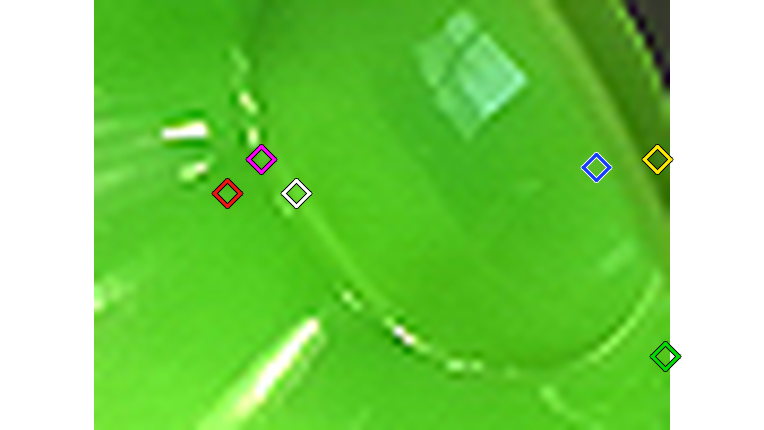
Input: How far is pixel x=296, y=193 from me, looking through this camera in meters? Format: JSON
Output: {"value_m": 0.206}
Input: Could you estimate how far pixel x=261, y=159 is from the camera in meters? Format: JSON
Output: {"value_m": 0.207}
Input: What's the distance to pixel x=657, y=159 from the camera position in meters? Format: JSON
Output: {"value_m": 0.101}
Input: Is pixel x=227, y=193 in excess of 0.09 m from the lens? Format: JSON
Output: {"value": true}
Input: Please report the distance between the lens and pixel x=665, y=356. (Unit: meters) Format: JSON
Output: {"value_m": 0.145}
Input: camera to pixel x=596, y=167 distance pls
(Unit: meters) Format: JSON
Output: {"value_m": 0.156}
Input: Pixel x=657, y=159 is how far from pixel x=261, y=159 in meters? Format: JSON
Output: {"value_m": 0.126}
